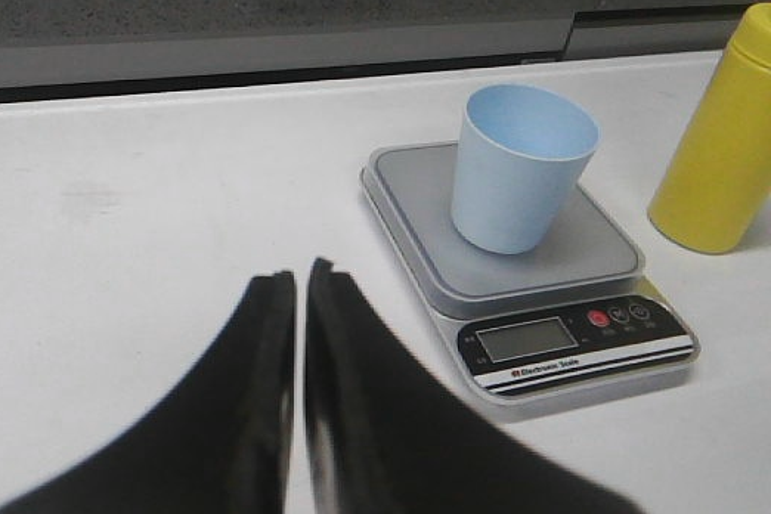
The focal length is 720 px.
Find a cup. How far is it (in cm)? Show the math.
Pixel: (529, 141)
Edges: (473, 242), (549, 90)
Apparent size = √((549 − 473)² + (242 − 90)²) = 170 px
True size ≈ 10.2 cm
Depth = focal length × true size / apparent size = 720 × 10.2 / 170 = 43.2 cm
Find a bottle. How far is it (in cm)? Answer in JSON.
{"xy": [709, 197], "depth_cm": 48.6}
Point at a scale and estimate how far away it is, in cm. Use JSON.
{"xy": [553, 319], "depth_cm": 42.3}
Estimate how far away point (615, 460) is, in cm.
37.7
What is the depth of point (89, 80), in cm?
60.5
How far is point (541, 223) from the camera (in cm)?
41.9
